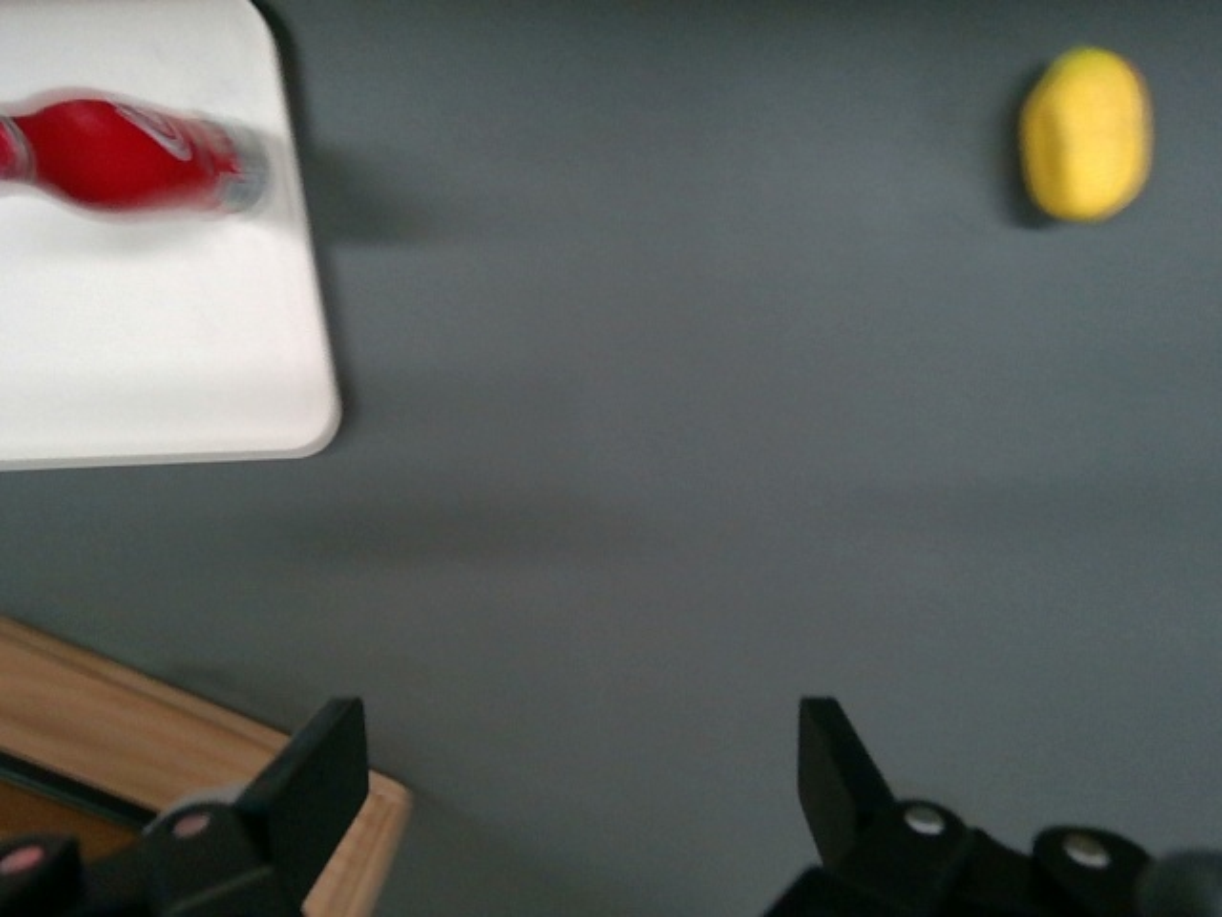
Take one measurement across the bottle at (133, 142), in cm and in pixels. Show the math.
Physical size ≈ 4.5 cm
Edge pixels: (133, 104), (133, 211)
Size in pixels = 211 - 104 = 107 px
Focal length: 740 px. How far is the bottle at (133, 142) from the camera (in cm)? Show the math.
Depth = focal length · physical size / size in pixels = 740 · 4.5 / 107 = 31.1 cm
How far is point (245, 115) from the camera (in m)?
0.412
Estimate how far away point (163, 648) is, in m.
0.527
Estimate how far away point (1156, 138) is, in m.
0.417
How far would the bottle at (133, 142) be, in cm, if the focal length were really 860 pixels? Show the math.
Depth = focal length · physical size / size in pixels = 860 · 4.5 / 107 = 36.2 cm
